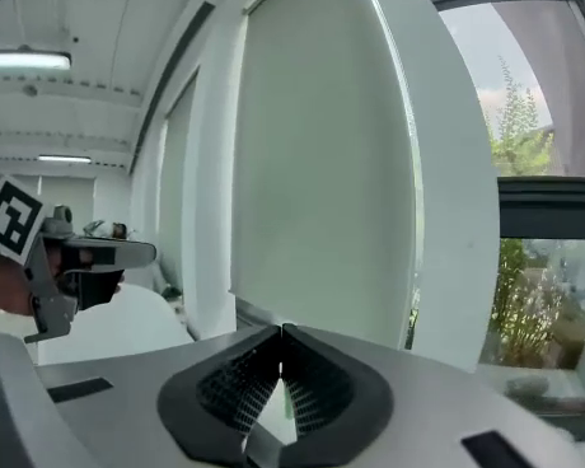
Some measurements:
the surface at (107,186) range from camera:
3372 mm.
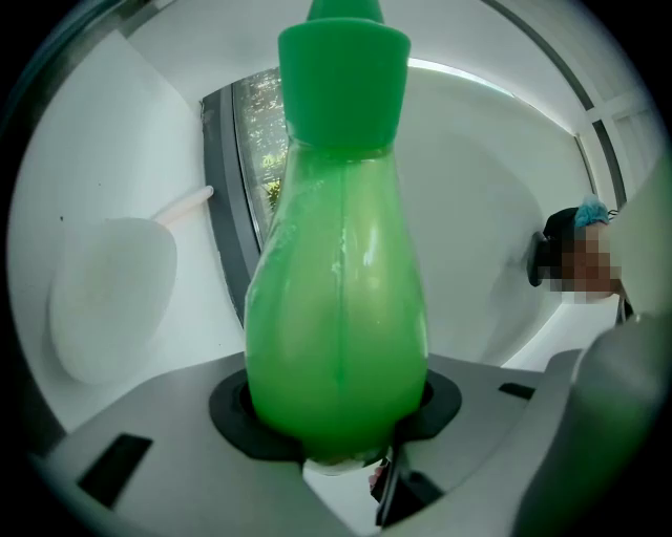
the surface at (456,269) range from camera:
184 mm.
